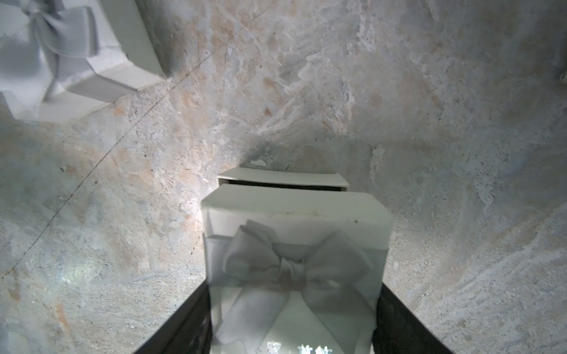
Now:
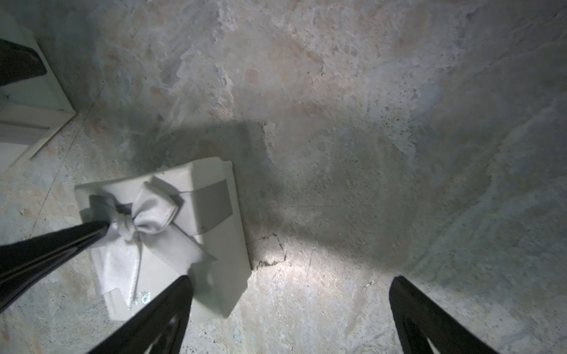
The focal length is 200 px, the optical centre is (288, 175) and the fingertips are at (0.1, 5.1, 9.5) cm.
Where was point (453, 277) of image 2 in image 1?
[487, 298]
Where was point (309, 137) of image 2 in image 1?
[411, 169]
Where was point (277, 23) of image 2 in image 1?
[413, 59]
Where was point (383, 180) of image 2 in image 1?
[460, 219]
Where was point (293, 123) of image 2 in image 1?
[401, 154]
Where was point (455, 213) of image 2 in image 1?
[504, 253]
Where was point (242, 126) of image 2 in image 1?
[353, 144]
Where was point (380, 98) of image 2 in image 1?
[480, 154]
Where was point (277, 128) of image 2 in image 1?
[385, 154]
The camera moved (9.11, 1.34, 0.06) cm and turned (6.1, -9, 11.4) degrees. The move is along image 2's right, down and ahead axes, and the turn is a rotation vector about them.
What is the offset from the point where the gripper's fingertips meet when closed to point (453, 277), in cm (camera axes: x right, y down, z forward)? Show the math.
Same point in image 1: (487, 298)
Lens distortion: small
Without the rotation = (487, 298) rotated by (-6.1, 9, -11.4) degrees = (614, 302)
Parallax in x = 614 − 453 = 161 px
Pixels from centre = 614 − 288 = 326 px
Depth = (focal length × move right − pixels from centre × move ahead) / parallax = (200 × 9.11 − 326 × 0.06) / 161 = (1822 − 19.56) / 161 = 1802.44 / 161 = 11.2 cm
Right of the camera ≈ 9.3 cm
Down from the camera ≈ 5.4 cm
From the fingertips = (right, down, depth) − fingertips = (9.3, 5.4, 11.2) − (0.1, 5.1, 9.5) = (9.2, 0.3, 1.7) cm
Between the fingers? no
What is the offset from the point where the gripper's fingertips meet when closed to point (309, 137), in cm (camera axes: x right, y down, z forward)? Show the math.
Same point in image 1: (411, 169)
Lens distortion: small
Without the rotation = (411, 169) rotated by (-6.1, 9, -11.4) degrees = (456, 160)
Parallax in x = 456 − 309 = 147 px
Pixels from centre = 456 − 288 = 168 px
Depth = (focal length × move right − pixels from centre × move ahead) / parallax = (200 × 9.11 − 168 × 0.06) / 147 = (1822 − 10.08) / 147 = 1811.92 / 147 = 12.3 cm
Right of the camera = (x − centre x) × depth / focal length = (309 − 288) × 12.3 / 200 = 1.3 cm
Down from the camera = (y − centre y) × depth / focal length = (137 − 175) × 12.3 / 200 = -2.3 cm
From the fingertips = (right, down, depth) − fingertips = (1.3, -2.3, 12.3) − (0.1, 5.1, 9.5) = (1.2, -7.4, 2.8) cm
Between the fingers? no
